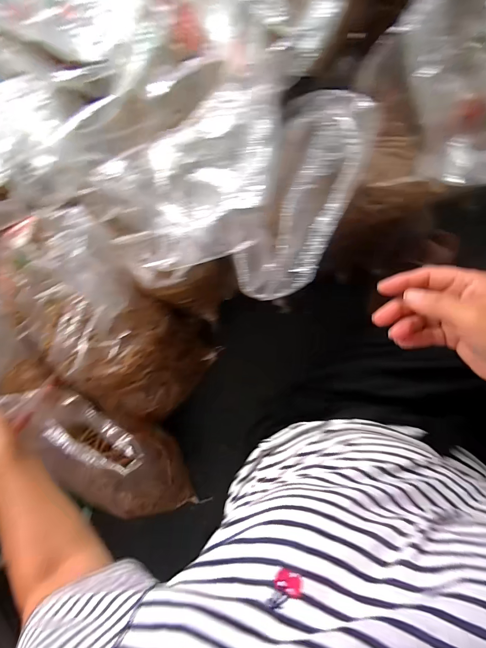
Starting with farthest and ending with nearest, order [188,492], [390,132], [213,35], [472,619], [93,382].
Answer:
[188,492] → [93,382] → [390,132] → [213,35] → [472,619]

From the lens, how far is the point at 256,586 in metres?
0.195

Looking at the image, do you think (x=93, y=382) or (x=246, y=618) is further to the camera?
(x=93, y=382)

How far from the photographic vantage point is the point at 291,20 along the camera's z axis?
0.346 metres

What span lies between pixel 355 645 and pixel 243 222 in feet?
1.282

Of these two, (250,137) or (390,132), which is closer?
(250,137)

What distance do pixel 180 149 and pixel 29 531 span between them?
0.502 meters

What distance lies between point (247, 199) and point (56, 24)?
0.520 m

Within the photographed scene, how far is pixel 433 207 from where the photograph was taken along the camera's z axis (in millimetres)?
707

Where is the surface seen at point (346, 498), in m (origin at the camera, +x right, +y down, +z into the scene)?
(0.080, 0.135, 0.239)

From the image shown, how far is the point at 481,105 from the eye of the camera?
404mm

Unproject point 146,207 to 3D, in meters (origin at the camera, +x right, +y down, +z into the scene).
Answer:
(-0.137, -0.166, 0.440)

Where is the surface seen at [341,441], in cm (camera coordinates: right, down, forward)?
(10.4, 12.4, 32.7)

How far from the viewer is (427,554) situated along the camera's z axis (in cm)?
19.8

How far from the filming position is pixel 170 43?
0.423m

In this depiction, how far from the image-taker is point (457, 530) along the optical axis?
0.718ft

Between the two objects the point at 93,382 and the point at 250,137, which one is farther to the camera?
the point at 93,382

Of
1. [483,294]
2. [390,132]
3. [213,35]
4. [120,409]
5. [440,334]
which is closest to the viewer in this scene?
[483,294]

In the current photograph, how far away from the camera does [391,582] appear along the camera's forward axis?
0.617 feet

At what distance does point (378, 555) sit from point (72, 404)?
517 mm

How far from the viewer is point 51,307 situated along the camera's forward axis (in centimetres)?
56.5

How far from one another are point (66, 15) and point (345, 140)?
559mm

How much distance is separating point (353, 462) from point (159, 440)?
20.05 inches
